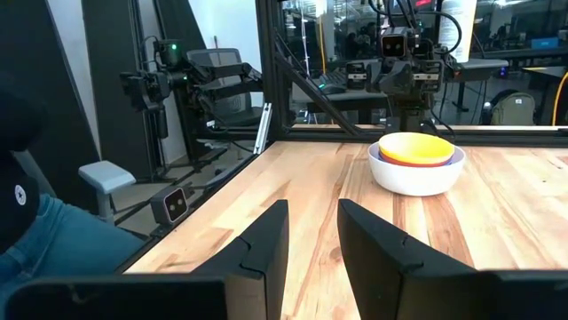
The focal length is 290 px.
The spot at (x=47, y=59) closer than the spot at (x=215, y=231)? Answer yes or no. Answer: No
depth from camera for the spot at (x=346, y=203)
Tell me briefly. Answer: Estimated at 99 mm.
Camera distance of the spot at (x=269, y=44)? Tell me briefly. Answer: Roughly 784 mm.
Tell me the distance from the viewpoint to the spot at (x=530, y=187). Answer in a sentence. Answer: I'd estimate 448 mm.
Which has the lower depth value, the spot at (x=435, y=176) or the spot at (x=116, y=270)? Tell me briefly. Answer: Going with the spot at (x=116, y=270).
